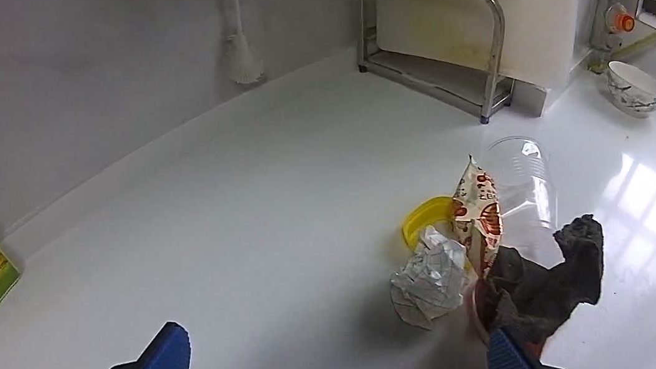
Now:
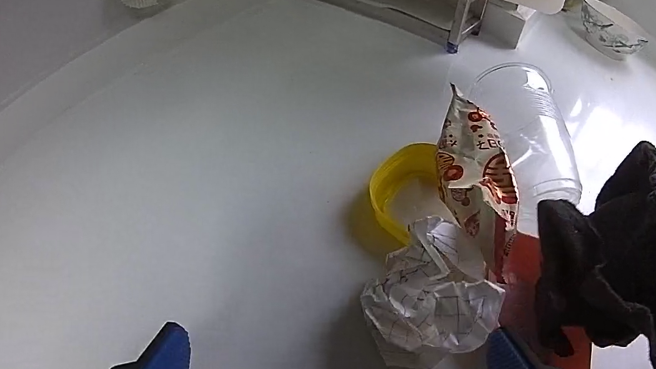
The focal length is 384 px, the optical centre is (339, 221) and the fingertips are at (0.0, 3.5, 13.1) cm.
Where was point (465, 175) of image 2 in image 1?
[467, 213]
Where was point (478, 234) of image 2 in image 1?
[470, 250]
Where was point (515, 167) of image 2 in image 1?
[508, 214]
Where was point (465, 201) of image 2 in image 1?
[465, 229]
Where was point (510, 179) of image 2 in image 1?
[498, 220]
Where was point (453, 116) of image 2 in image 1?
[467, 177]
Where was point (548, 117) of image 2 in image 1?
[539, 177]
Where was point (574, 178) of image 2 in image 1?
[554, 222]
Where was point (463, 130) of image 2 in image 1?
[472, 186]
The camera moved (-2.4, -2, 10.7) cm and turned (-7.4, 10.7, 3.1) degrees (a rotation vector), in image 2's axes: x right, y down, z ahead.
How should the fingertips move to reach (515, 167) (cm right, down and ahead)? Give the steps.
In image 1: (508, 214)
Lens distortion: noticeable, but triangulation still works here
Without the rotation = (508, 214) rotated by (7.4, -10.7, -3.1) degrees = (428, 159)
Disparity in x = 428 - 515 = -87 px
Pixels from centre = 428 - 339 = 89 px
Depth = (focal length * move right - pixels from centre * move ahead) / disparity = (384 * (-2.4) - 89 * 10.7) / (-87) = (-921.6 - 952.3) / (-87) = -1873.9 / (-87) = 21.5 cm
Right of the camera ~ 10.7 cm
Down from the camera ~ -3.2 cm
From the fingertips = (right, down, depth) - fingertips = (10.7, -3.2, 21.5) - (0.0, 3.5, 13.1) = (10.7, -6.7, 8.4) cm
Would the fingertips close on that exact spot? no
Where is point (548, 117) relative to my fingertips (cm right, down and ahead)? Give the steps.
In image 1: (539, 177)
Lens distortion: noticeable, but triangulation still works here
Without the rotation = (539, 177) rotated by (7.4, -10.7, -3.1) degrees = (455, 122)
Disparity in x = 455 - 548 = -93 px
Pixels from centre = 455 - 339 = 116 px
Depth = (focal length * move right - pixels from centre * move ahead) / disparity = (384 * (-2.4) - 116 * 10.7) / (-93) = (-921.6 - 1241.2) / (-93) = -2162.8 / (-93) = 23.3 cm
Right of the camera ~ 14.7 cm
Down from the camera ~ -7.2 cm
From the fingertips = (right, down, depth) - fingertips = (14.7, -7.2, 23.3) - (0.0, 3.5, 13.1) = (14.7, -10.7, 10.2) cm
Would the fingertips close on that exact spot? no
